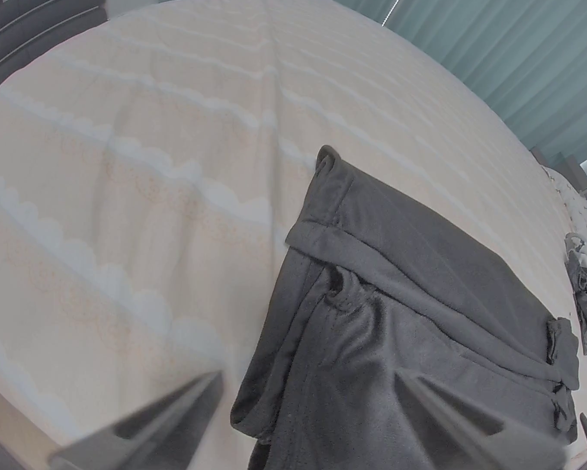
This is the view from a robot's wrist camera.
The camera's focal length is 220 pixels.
pixel column 269, row 188 depth from viewpoint ... 14.9 cm
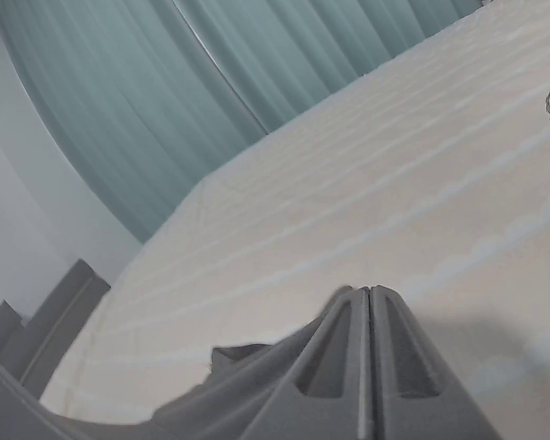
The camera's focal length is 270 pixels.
pixel column 189, row 277 depth from viewpoint ... 50.5 cm
